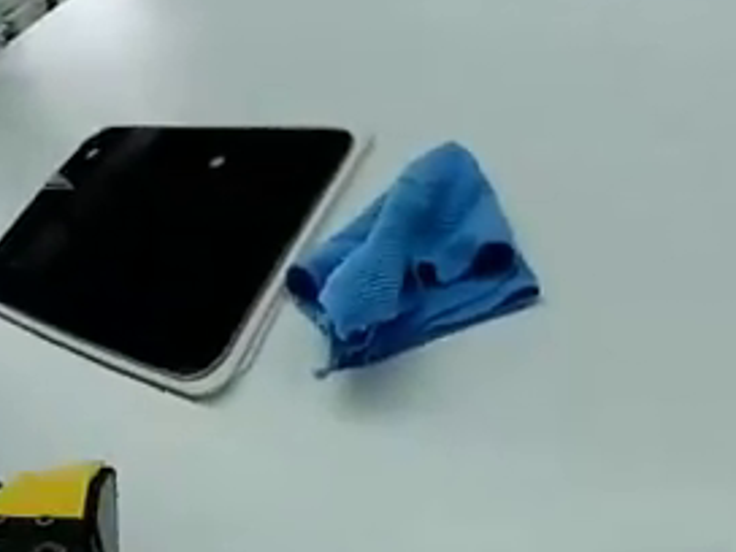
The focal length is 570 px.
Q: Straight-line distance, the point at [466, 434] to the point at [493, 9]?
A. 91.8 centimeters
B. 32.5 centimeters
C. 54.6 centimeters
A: B. 32.5 centimeters
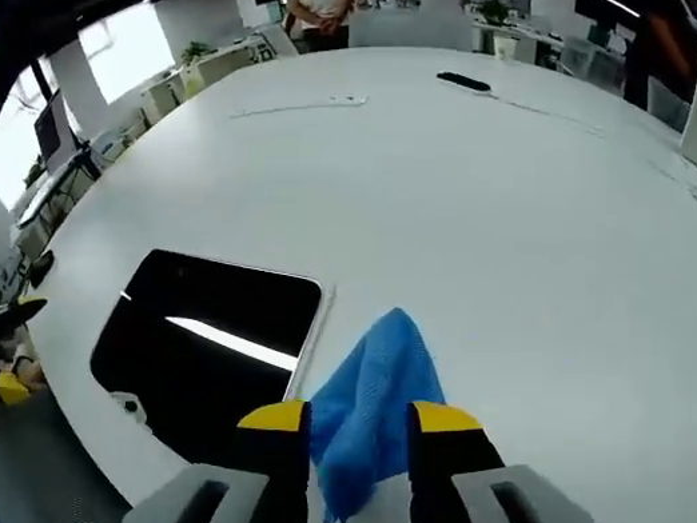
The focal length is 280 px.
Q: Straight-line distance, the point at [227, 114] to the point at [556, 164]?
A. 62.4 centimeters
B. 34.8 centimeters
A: A. 62.4 centimeters
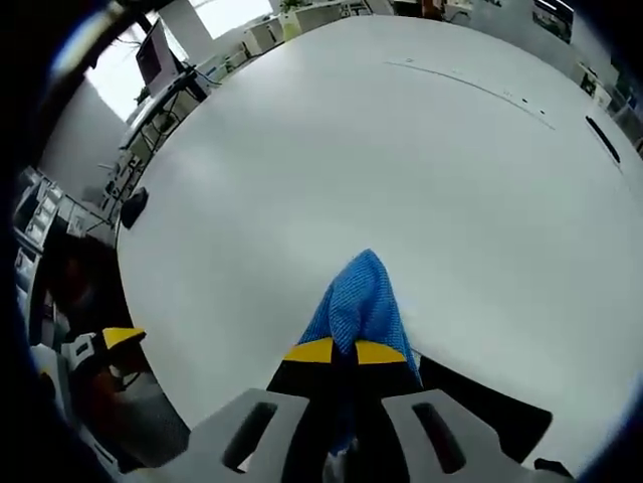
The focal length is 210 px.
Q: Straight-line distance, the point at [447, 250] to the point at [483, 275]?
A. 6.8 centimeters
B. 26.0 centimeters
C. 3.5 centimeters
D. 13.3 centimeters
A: C. 3.5 centimeters
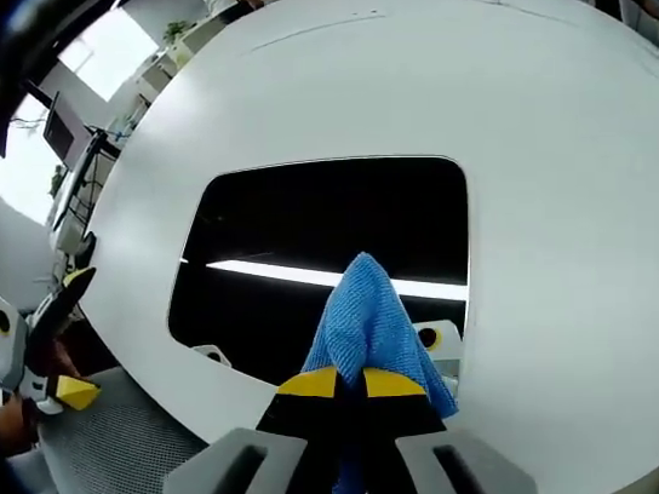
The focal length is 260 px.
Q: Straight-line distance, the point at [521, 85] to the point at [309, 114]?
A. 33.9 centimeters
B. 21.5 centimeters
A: B. 21.5 centimeters
